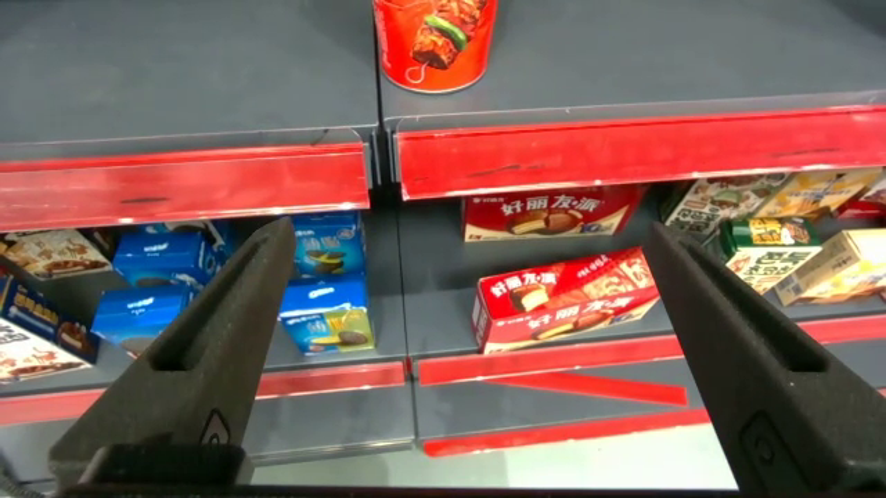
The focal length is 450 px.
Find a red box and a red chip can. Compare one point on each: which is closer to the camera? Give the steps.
Red box: pixel (543, 303), depth ≈ 54.1 cm
Red chip can: pixel (435, 32), depth ≈ 23.4 cm
Comparison: 23.4 < 54.1
Closer to the camera: red chip can
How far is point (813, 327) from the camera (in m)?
0.652
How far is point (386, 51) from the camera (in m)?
0.255
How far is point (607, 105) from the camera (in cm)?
26.5
